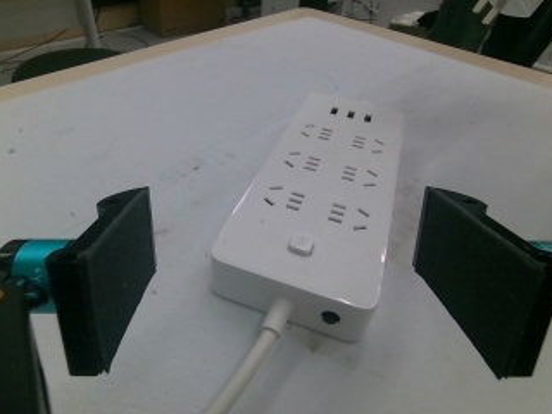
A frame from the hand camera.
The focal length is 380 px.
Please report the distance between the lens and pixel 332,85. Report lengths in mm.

About 429 mm from the camera.

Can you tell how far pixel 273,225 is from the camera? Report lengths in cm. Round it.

It's about 21 cm away.

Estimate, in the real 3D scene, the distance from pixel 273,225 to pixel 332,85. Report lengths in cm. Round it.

Approximately 27 cm.

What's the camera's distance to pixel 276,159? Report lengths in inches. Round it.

Its depth is about 10 in.

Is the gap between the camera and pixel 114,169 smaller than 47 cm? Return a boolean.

True

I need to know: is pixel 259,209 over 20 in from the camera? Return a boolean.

False

